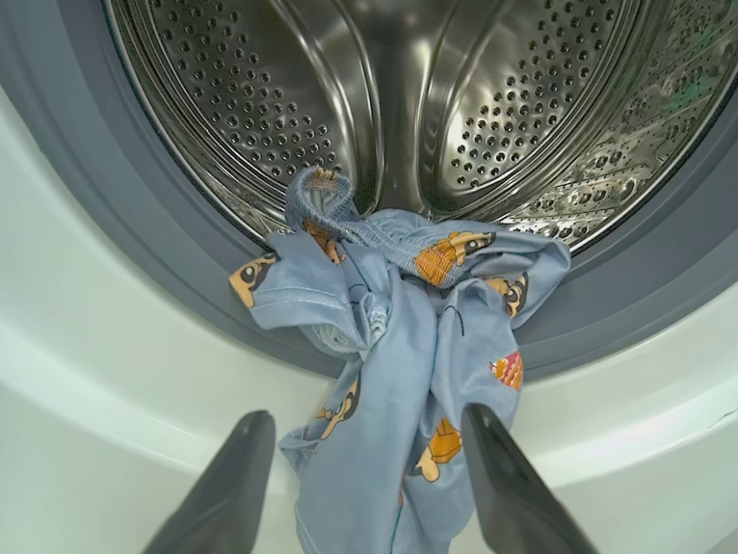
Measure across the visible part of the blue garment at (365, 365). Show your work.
Physical size ≈ 18.6 cm
Opposite edges: (301, 542), (420, 215)
Size in the image = √((420 − 301)² + (542 − 215)²) = 348 px
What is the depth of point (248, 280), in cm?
19.2
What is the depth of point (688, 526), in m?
0.345
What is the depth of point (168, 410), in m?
0.236
